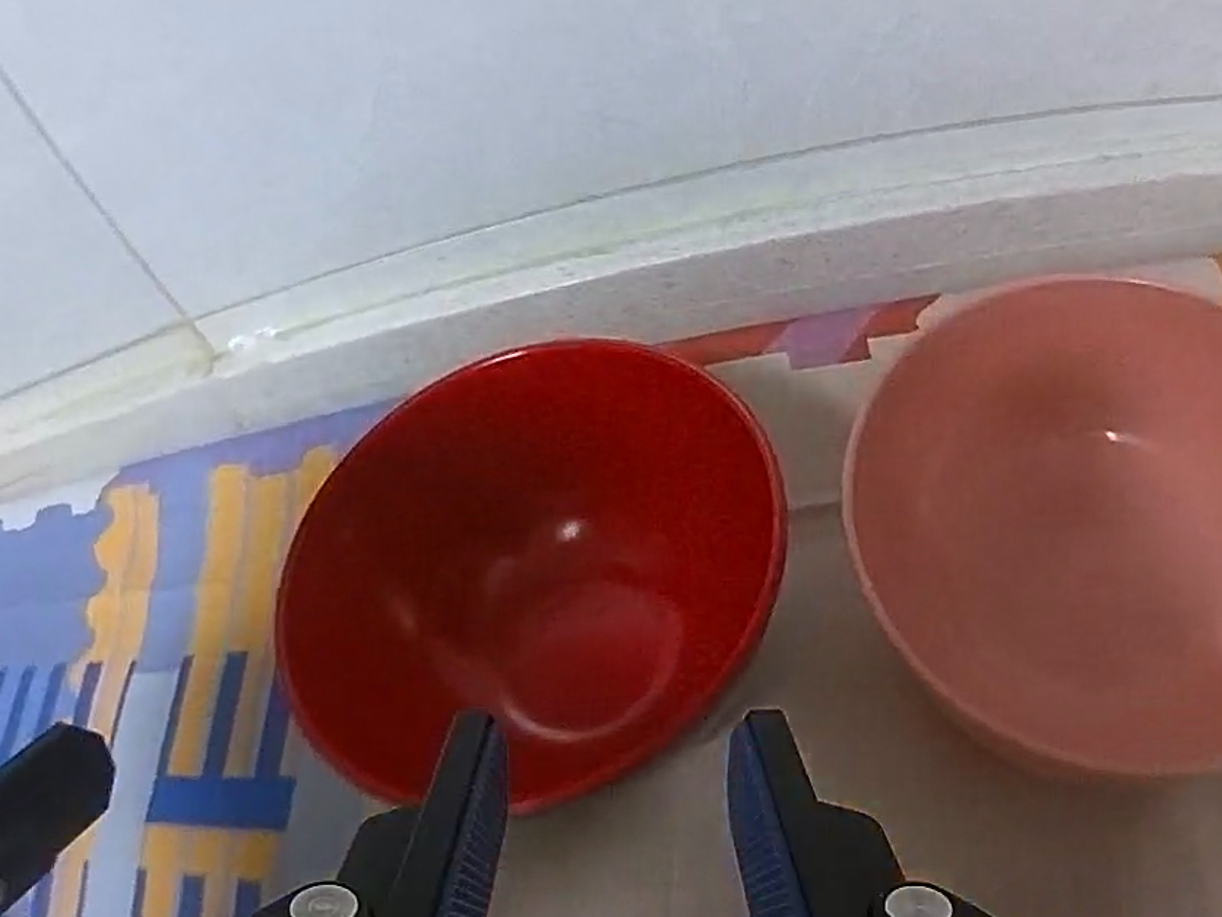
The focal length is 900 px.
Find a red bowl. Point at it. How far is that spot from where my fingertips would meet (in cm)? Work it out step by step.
Where the fingertips would meet: pixel (623, 741), depth ≈ 12.9 cm
Red bowl: pixel (557, 540), depth ≈ 24.3 cm
Forward = object depth − fingertip depth = 24.3 − 12.9 = 11.4 cm
Right of the fingertips ≈ -1.7 cm
Down from the fingertips ≈ -2.4 cm
Straight-line distance = √(forward² + right² + down²) = √(11.4² + (-1.7)² + (-2.4)²) = 11.8 cm
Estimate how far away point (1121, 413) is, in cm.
20.5
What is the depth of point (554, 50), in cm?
22.3
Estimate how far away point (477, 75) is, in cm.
22.9
